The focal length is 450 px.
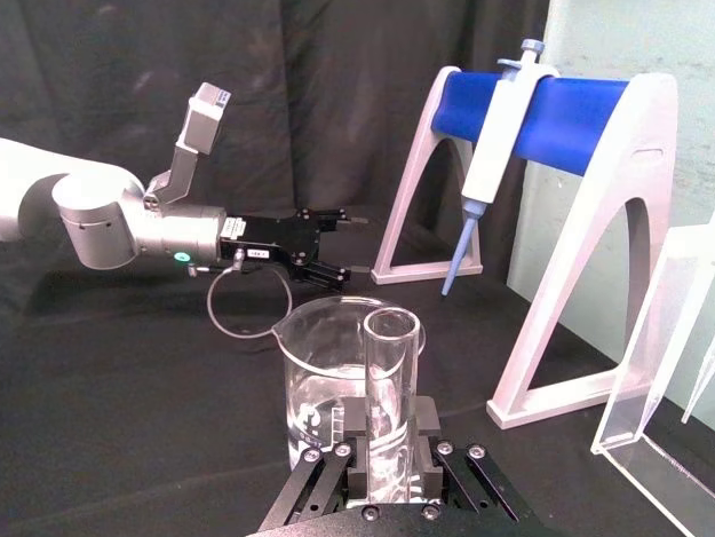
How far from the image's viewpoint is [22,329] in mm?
485

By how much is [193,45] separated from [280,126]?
19.1 cm

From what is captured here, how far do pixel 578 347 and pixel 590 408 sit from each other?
103 millimetres

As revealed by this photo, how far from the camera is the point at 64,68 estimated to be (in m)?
0.70

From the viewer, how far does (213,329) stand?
50.2 centimetres

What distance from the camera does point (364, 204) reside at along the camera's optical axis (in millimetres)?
963

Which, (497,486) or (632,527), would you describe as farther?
(632,527)

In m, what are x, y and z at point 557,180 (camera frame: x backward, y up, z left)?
(-0.903, 0.177, -0.402)

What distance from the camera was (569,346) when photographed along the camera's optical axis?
0.50 metres

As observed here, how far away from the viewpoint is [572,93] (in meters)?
0.35

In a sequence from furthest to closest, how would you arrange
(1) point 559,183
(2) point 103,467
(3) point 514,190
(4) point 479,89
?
1. (3) point 514,190
2. (1) point 559,183
3. (4) point 479,89
4. (2) point 103,467

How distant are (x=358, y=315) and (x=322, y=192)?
2.088 feet

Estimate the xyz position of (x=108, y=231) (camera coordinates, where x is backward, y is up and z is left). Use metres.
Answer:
(-0.421, 0.035, 0.235)

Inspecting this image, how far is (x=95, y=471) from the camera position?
327 mm

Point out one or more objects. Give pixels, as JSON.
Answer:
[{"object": "beaker", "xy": [332, 384]}, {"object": "tube", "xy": [391, 372]}]

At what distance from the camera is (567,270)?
32.8 cm

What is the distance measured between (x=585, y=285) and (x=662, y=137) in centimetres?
62.1

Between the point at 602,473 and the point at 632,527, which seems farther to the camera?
the point at 602,473
